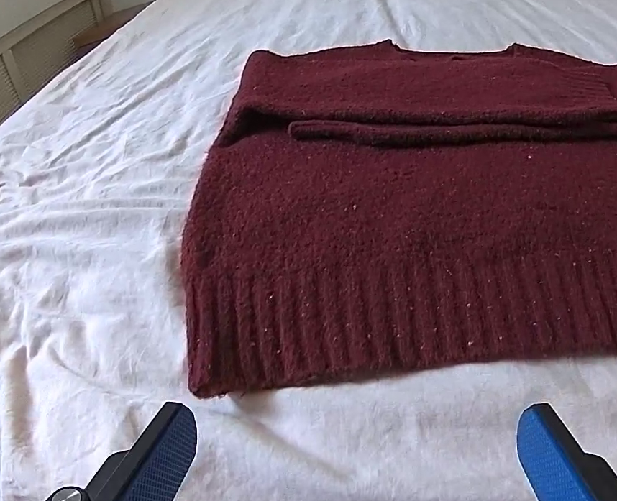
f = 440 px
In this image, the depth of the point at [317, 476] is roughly 189 mm.
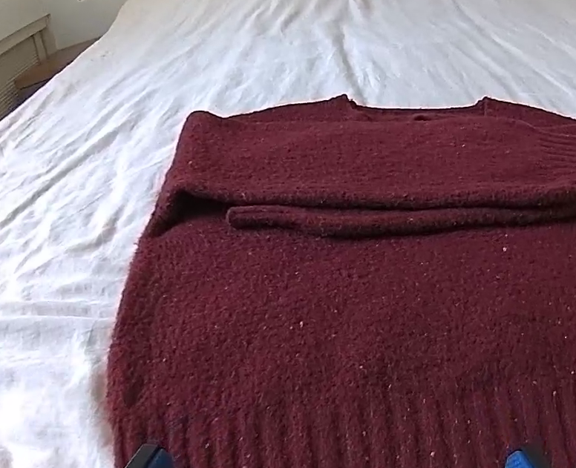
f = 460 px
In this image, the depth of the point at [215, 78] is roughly 698 mm.
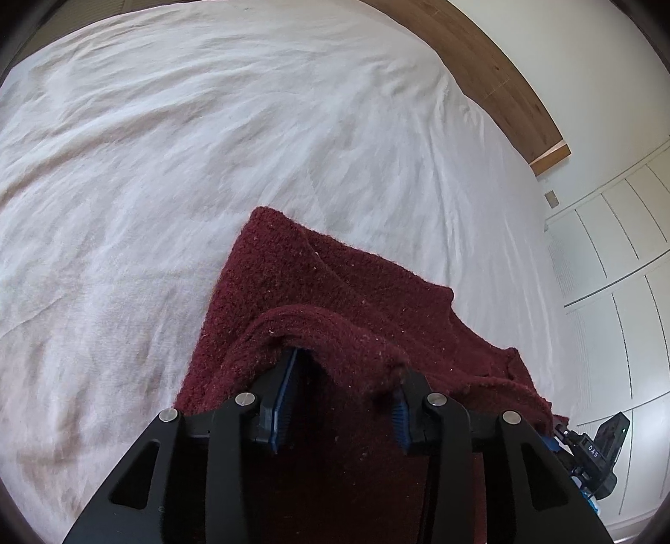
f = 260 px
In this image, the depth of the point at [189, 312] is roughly 120 mm.
